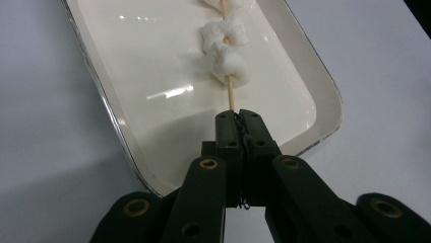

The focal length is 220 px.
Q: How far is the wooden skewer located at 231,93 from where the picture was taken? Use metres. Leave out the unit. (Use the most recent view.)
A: 0.131
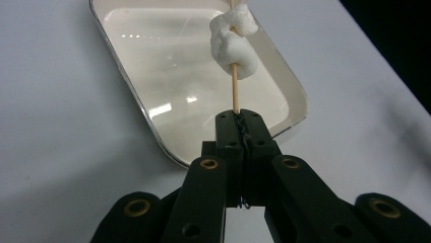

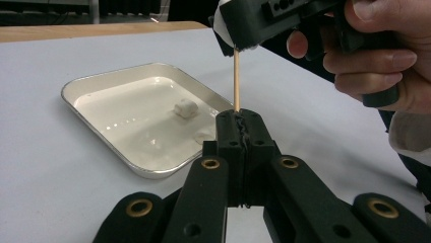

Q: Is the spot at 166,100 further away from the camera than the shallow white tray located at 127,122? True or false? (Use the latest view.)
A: True.
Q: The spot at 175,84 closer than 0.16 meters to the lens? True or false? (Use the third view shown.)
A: False.
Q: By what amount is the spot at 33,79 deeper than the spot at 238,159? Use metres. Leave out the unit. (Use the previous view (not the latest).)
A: 0.043
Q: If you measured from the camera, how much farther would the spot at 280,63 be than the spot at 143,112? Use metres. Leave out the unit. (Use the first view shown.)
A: 0.057
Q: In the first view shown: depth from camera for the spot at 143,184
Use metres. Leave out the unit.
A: 0.085
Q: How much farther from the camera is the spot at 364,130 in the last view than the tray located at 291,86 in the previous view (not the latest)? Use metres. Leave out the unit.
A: 0.154
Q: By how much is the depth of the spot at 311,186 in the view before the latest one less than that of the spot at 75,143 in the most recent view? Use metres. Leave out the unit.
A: 0.130
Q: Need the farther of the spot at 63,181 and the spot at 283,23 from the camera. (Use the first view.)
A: spot at 283,23
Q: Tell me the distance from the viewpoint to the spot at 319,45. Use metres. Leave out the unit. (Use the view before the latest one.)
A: 0.313
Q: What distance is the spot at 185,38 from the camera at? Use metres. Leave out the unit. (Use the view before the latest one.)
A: 0.191
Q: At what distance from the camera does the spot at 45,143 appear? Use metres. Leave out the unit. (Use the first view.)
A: 0.092
